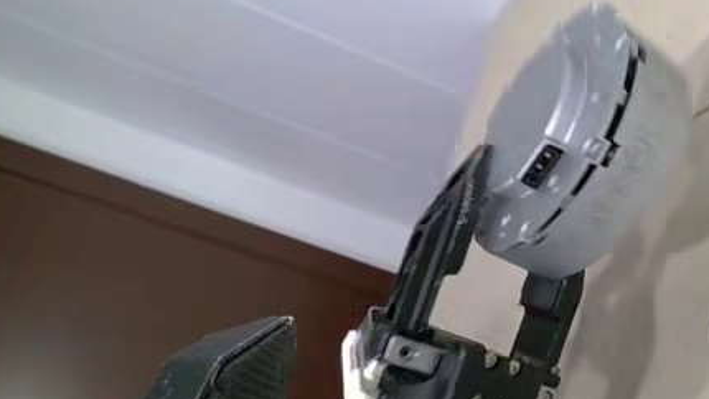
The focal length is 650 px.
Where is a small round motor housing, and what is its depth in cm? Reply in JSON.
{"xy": [589, 129], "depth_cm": 18.0}
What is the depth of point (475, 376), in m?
0.217
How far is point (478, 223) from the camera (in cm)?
21.6
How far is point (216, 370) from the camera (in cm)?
7.5
